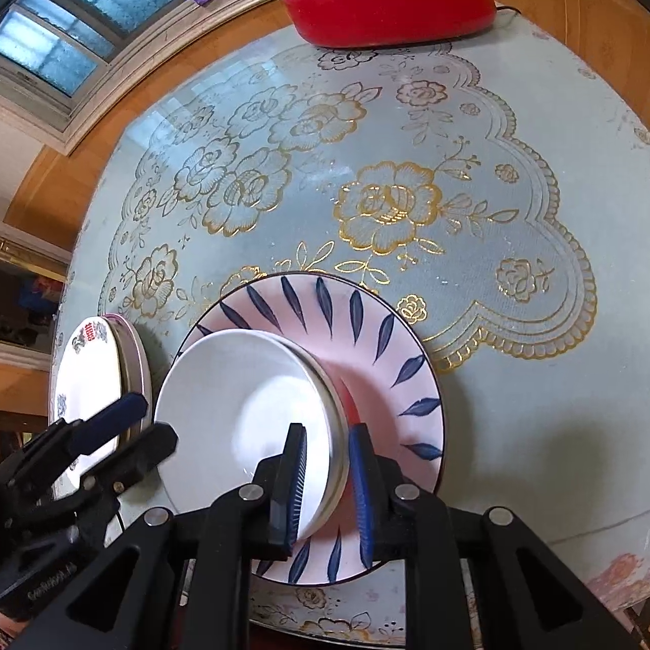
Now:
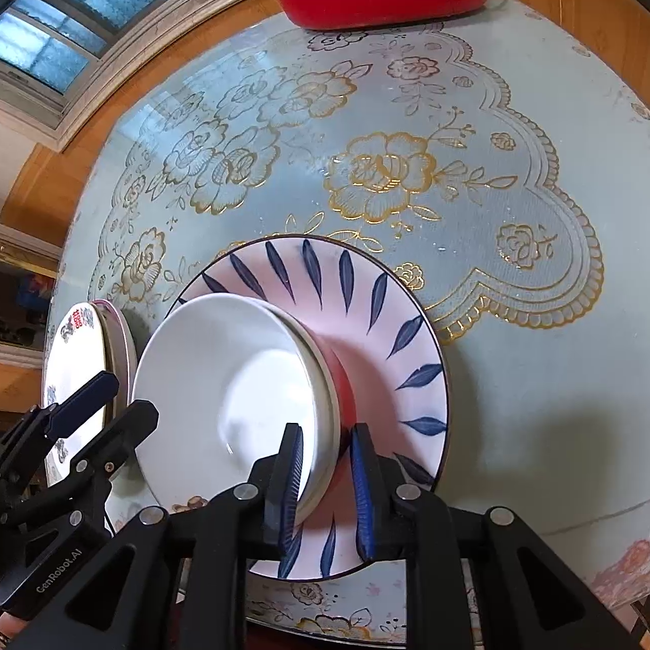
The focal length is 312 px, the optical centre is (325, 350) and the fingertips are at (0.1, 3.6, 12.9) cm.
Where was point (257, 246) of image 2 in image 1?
[273, 279]
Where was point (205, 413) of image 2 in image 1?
[220, 434]
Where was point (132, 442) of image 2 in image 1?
[146, 463]
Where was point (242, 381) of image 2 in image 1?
[256, 403]
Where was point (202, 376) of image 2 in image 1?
[219, 401]
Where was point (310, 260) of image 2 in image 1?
[323, 296]
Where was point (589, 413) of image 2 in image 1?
[579, 438]
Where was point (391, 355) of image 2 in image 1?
[395, 385]
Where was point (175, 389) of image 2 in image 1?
[193, 413]
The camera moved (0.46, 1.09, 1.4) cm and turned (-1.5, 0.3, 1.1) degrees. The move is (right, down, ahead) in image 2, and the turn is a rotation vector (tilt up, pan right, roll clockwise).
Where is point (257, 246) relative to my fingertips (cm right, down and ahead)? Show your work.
Match in image 1: (273, 279)
Lens distortion: too large to triangulate
Depth ≈ 14.9 cm
Right of the camera ≈ -3.4 cm
Down from the camera ≈ -5.3 cm
From the fingertips = (right, down, depth) − fingertips = (-3.4, -5.3, 14.9) − (0.1, 3.6, 12.9) = (-3.5, -8.9, 2.0) cm
Is that point where the fingertips would close? no
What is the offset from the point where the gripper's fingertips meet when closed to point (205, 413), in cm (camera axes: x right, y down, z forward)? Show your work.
Match in image 1: (220, 434)
Lens distortion: too large to triangulate
Depth ≈ 15.5 cm
Right of the camera ≈ -6.4 cm
Down from the camera ≈ 3.4 cm
From the fingertips = (right, down, depth) − fingertips = (-6.4, 3.4, 15.5) − (0.1, 3.6, 12.9) = (-6.5, -0.2, 2.6) cm
Is that point where the fingertips would close? no
